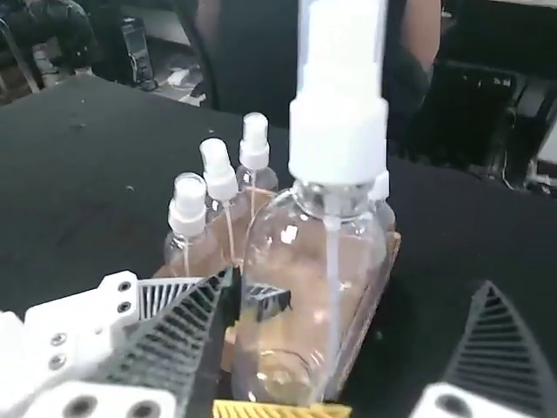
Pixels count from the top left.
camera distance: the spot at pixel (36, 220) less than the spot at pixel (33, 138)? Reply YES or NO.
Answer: YES
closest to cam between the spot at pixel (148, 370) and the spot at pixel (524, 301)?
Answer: The spot at pixel (148, 370)
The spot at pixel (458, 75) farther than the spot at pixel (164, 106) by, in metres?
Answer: 0.817 metres
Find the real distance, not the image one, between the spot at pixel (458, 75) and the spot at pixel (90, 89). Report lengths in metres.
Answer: 1.241 metres
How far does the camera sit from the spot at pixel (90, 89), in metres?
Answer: 0.614 metres
